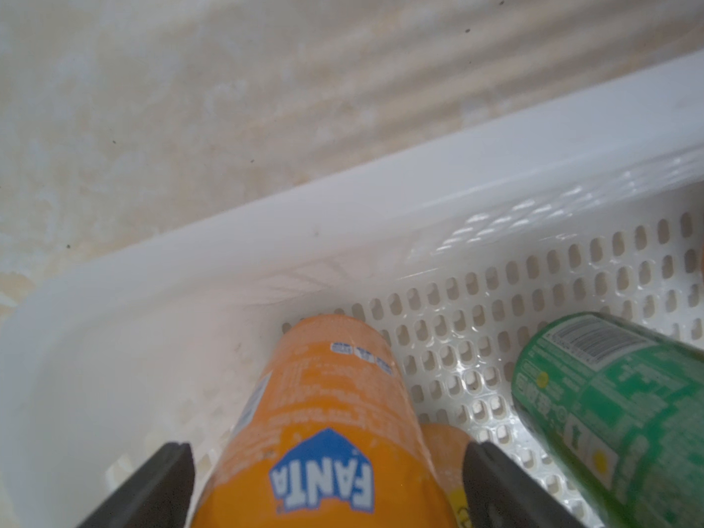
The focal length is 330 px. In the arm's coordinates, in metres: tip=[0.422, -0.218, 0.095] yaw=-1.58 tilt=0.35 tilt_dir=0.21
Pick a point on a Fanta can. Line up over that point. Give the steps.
Fanta can: pixel (324, 401)
Going straight down, the gripper lands at: (328, 342)
Error right in the image ≈ 0.003 m
Error up in the image ≈ 0.018 m, after correcting for the viewing angle (in raw pixels, the point is below the landing spot)
Image right, in the arm's axes = (cos(yaw), sin(yaw)) = (cos(-1.58), sin(-1.58)) = (-0.009, -1.000)
Image up, in the arm's axes = (-sin(yaw), cos(yaw)) = (1.000, -0.009)
Move = error right × image right + error up × image up = 0.003 × (-0.009, -1.000) + 0.018 × (1.000, -0.009) = (0.018, -0.003) m
New position = tip + move = (0.422, -0.218) + (0.018, -0.003) = (0.440, -0.221) m
Length of the move = √(0.018² + (-0.003)²) = 0.018 m
Lined up before the move (within 0.02 m)? 0.018 < 0.02, so yes
